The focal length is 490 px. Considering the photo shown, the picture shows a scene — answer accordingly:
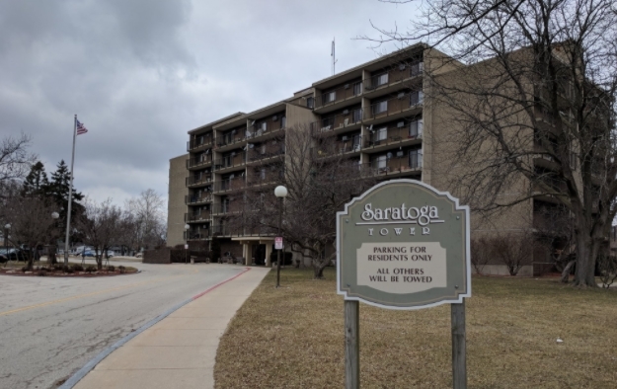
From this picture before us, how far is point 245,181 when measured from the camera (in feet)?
138

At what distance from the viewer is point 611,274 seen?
25.4 meters

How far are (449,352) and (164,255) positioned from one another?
51933 millimetres

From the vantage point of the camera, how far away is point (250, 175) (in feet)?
146

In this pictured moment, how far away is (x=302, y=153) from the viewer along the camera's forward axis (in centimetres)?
3381

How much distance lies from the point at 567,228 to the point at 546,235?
9.95ft

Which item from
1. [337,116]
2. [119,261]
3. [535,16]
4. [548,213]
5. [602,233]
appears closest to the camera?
[535,16]

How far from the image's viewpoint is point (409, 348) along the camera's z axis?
7.35 metres

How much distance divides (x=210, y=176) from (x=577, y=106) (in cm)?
4958

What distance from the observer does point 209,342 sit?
809cm

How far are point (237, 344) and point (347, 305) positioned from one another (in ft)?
11.7

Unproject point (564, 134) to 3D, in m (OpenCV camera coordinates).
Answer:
(8.94, -2.09, 17.16)

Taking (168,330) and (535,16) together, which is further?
(535,16)

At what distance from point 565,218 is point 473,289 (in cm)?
1212

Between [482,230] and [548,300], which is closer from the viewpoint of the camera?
[548,300]

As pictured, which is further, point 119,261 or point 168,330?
point 119,261

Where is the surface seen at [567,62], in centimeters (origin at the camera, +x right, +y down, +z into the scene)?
(981, -500, 1861)

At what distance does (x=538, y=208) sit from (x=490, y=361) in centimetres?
2925

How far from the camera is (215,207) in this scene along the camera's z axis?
58.2 metres

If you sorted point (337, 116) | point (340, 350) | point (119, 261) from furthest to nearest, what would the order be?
point (119, 261)
point (337, 116)
point (340, 350)

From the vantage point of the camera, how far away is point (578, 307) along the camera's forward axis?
12500mm

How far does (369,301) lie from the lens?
4.53 m

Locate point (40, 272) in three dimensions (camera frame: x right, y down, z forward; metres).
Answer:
(-15.48, 4.48, 28.38)
